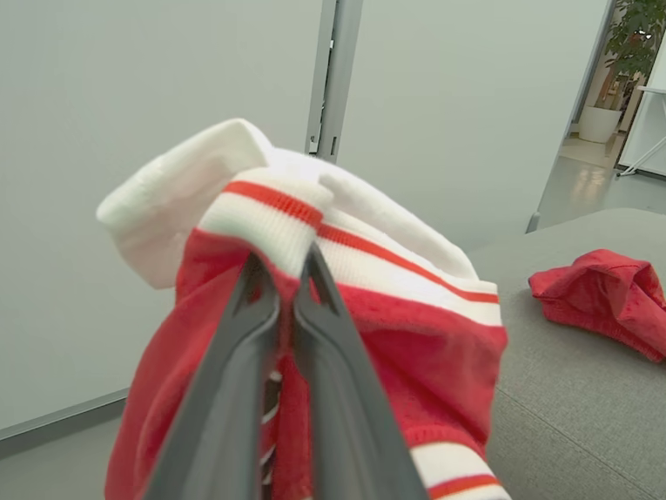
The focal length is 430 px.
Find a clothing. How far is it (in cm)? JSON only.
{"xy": [599, 295], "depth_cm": 46.8}
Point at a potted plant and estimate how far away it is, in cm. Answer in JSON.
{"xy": [634, 36], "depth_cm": 381.0}
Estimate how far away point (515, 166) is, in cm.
122.0
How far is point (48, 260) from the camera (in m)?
0.569
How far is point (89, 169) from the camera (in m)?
0.556
